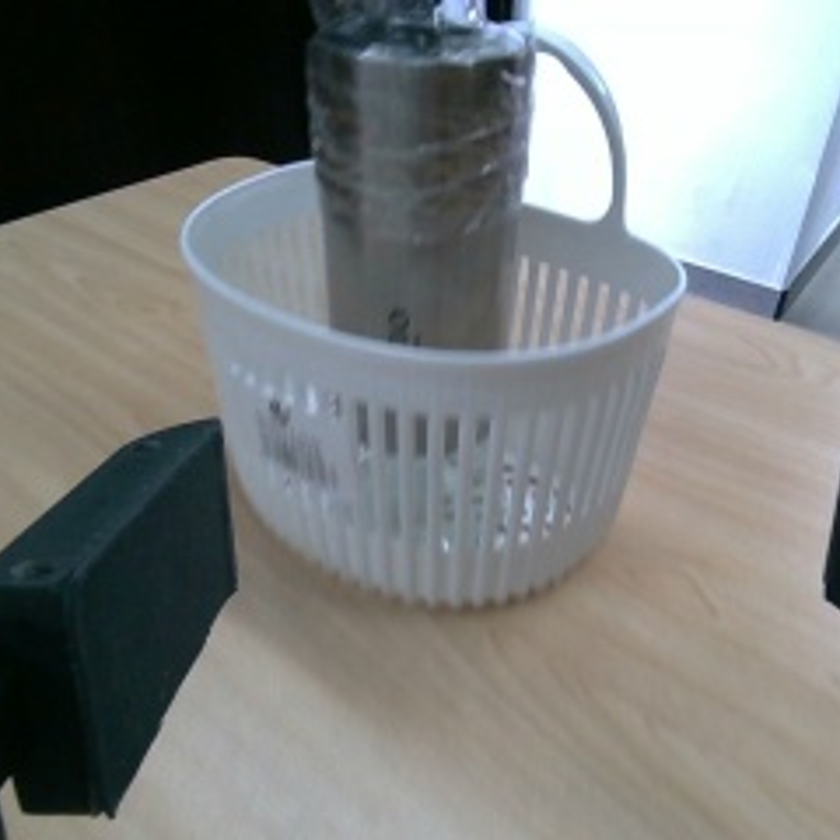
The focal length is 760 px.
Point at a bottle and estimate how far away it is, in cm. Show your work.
Pixel: (418, 183)
Edges: (316, 175), (523, 175)
Size in the image = 523 − 316 = 207 px
Actual size ≈ 5.4 cm
Distance from the camera = focal length × actual size ÷ size in the image = 760 × 5.4 ÷ 207 = 19.8 cm
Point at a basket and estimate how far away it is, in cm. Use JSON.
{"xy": [435, 467], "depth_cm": 20.9}
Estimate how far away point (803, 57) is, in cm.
147.9
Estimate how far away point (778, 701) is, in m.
0.227
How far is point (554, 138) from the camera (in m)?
1.673
